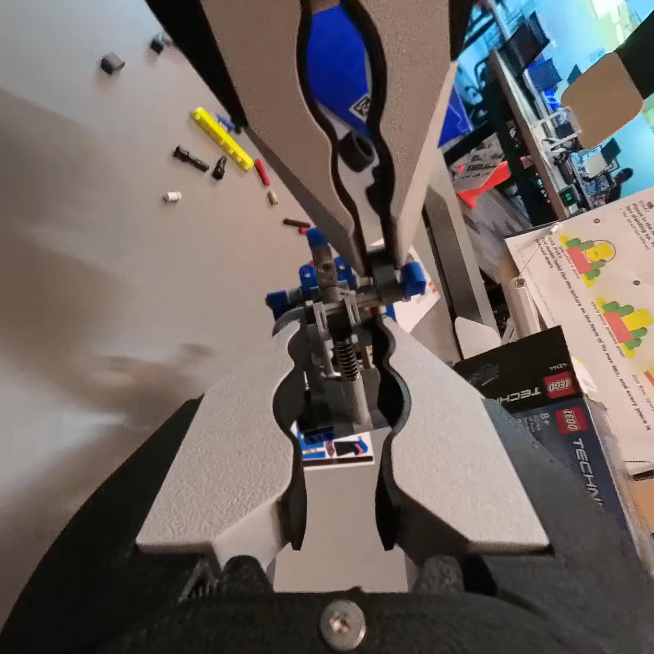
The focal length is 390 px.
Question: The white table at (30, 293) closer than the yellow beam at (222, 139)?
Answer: yep

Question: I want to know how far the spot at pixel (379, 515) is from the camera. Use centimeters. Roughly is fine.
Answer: 27 centimeters

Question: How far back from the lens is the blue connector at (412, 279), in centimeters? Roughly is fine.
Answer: 14 centimeters

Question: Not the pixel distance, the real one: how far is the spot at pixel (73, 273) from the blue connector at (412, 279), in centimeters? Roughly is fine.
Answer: 17 centimeters

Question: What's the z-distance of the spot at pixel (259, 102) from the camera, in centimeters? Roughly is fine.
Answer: 12 centimeters

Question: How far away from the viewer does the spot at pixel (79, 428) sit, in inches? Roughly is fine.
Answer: 7 inches

